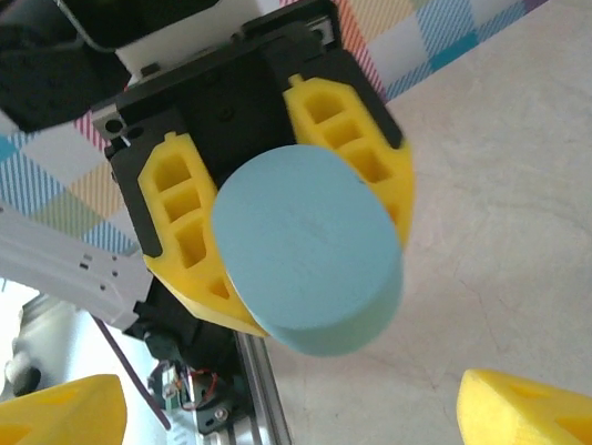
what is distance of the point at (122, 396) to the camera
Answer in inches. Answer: 3.6 in
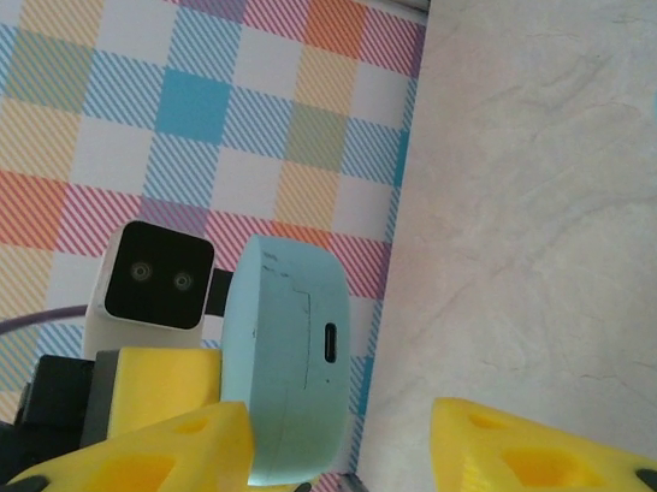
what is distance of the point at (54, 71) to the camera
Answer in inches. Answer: 23.0 in
